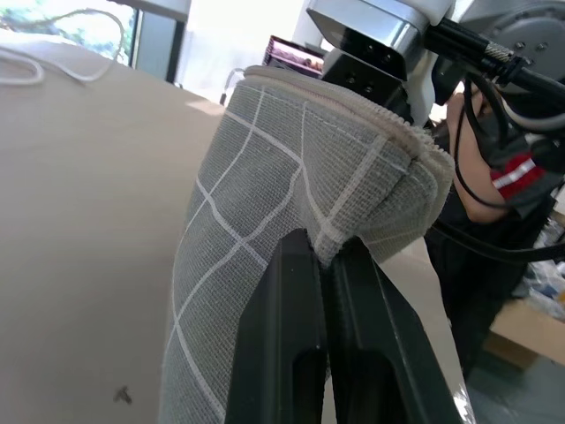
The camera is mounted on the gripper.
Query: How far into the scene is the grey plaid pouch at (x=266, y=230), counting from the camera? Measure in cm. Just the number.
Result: 10.4
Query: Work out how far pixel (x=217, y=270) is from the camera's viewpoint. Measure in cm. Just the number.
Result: 11.2
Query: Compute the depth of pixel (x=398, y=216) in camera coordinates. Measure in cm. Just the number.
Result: 7.7
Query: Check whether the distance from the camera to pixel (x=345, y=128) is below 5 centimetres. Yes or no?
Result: No.
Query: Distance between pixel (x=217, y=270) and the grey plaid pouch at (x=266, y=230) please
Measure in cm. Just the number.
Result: 2.3
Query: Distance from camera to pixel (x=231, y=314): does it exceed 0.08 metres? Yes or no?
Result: Yes.
